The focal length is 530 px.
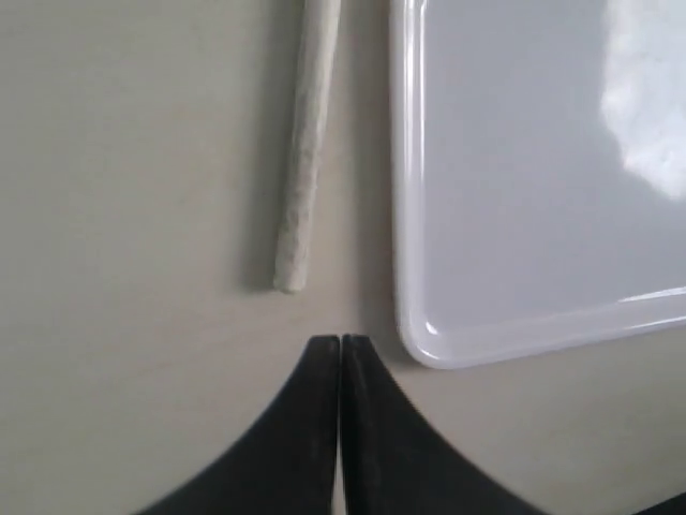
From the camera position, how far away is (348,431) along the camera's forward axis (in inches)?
3.81

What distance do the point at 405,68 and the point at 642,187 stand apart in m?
0.149

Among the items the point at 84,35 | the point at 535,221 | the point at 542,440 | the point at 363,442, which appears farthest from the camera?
the point at 542,440

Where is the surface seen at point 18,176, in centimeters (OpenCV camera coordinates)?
(-11.9, -2.1, 19.6)

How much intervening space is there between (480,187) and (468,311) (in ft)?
0.206

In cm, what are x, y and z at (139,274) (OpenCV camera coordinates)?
(-8.2, 1.6, 21.6)

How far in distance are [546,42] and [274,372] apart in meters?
0.197

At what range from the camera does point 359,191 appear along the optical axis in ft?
0.771

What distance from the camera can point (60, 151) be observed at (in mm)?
198

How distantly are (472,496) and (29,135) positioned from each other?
19.6 cm

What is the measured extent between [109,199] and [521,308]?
202 mm

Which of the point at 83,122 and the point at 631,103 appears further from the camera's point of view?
the point at 631,103

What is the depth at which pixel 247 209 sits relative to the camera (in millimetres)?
223

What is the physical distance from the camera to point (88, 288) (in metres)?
0.212

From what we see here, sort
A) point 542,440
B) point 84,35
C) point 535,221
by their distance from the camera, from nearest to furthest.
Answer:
1. point 84,35
2. point 535,221
3. point 542,440

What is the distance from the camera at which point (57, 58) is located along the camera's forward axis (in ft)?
0.627

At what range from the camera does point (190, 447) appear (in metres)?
0.241

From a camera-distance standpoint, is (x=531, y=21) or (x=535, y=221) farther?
(x=535, y=221)

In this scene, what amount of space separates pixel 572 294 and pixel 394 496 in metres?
0.248

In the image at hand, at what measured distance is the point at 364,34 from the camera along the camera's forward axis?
22.0 centimetres

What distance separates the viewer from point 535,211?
263 millimetres

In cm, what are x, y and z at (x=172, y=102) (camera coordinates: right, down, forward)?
(-6.5, -5.1, 20.5)

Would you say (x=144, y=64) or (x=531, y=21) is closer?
(x=144, y=64)
